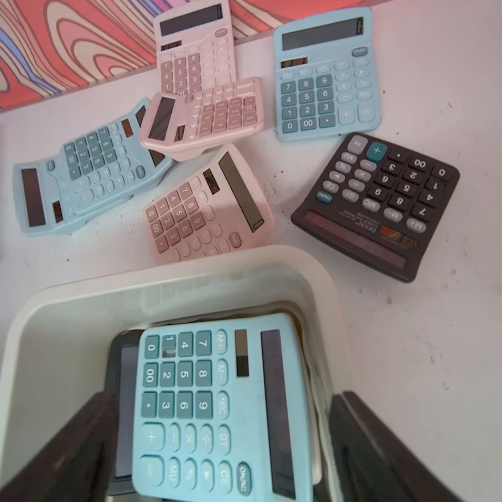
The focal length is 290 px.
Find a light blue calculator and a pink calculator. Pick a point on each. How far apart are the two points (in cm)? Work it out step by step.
Light blue calculator: pixel (326, 85), depth: about 34.9 cm
Pink calculator: pixel (210, 216), depth: about 32.4 cm
Offset across the image: about 20.8 cm
Depth offset = 34.9 - 32.4 = 2.5 cm
Straight-line distance = sqrt(offset across the image^2 + depth offset^2) = sqrt(20.8^2 + 2.5^2) = 20.9 cm
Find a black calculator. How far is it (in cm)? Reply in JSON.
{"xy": [375, 203], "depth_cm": 28.5}
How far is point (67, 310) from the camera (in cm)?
20.5
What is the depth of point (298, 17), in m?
0.44
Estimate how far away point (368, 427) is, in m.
0.08
